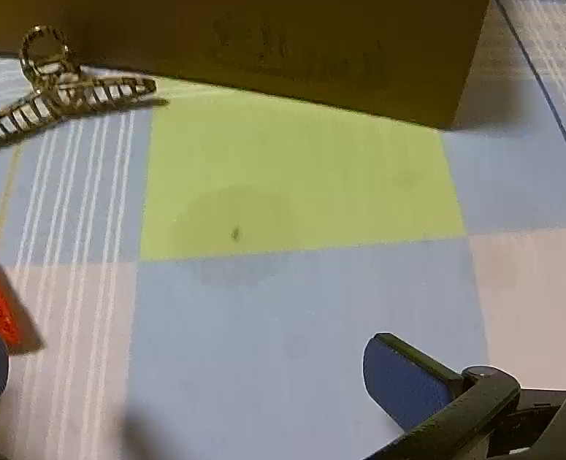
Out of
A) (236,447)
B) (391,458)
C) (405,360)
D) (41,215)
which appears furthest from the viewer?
(41,215)

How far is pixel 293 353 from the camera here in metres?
0.21

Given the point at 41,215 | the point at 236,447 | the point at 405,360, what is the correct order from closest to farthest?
the point at 405,360, the point at 236,447, the point at 41,215

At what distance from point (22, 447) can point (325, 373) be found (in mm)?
126

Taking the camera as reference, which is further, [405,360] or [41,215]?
[41,215]

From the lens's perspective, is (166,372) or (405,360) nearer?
(405,360)

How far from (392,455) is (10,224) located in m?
0.23

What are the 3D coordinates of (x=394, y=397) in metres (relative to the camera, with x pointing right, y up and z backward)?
(0.026, -0.038, -0.120)

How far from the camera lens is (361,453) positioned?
0.633 ft

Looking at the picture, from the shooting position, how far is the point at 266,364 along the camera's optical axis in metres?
0.21

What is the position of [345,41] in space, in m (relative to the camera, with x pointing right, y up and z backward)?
(0.030, 0.084, -0.236)

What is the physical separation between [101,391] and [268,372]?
0.223 feet

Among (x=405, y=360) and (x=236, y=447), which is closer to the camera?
(x=405, y=360)

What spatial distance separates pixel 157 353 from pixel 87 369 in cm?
3.0

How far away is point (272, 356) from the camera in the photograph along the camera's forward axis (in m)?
0.21

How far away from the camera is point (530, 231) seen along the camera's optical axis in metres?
0.24

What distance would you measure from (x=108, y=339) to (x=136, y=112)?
12.7cm

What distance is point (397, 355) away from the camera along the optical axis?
0.388ft

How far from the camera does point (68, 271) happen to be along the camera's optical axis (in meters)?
0.23

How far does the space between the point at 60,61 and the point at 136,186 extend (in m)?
0.09

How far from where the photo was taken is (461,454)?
72mm

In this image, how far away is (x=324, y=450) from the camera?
0.20 m

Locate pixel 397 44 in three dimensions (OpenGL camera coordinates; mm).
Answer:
(53, 81, -229)
